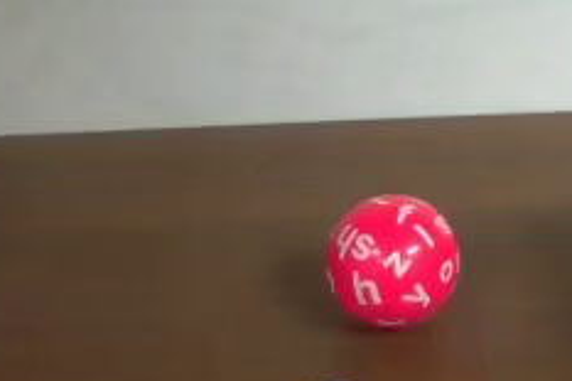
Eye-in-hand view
width of the red ball in cm?
=> around 6.2 centimeters
